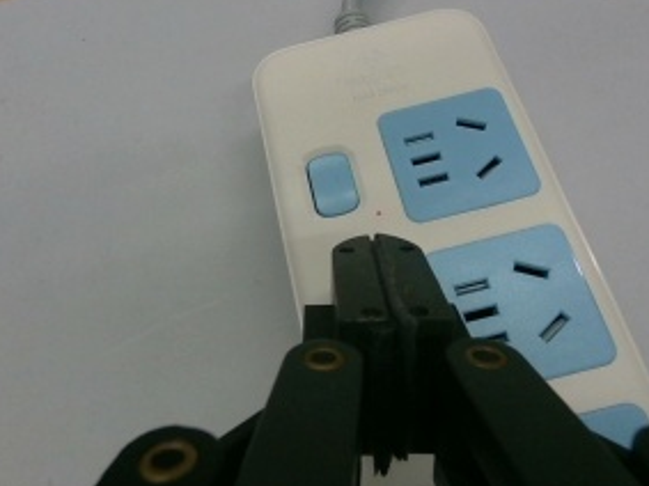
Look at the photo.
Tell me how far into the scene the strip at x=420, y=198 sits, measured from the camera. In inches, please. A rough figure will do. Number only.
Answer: 5
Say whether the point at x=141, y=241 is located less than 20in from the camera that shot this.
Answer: Yes.
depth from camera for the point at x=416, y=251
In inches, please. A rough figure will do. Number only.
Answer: 4
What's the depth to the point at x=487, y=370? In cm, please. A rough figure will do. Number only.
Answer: 7
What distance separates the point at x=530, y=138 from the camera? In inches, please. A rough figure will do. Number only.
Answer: 5
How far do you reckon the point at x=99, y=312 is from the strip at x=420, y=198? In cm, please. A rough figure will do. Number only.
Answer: 10
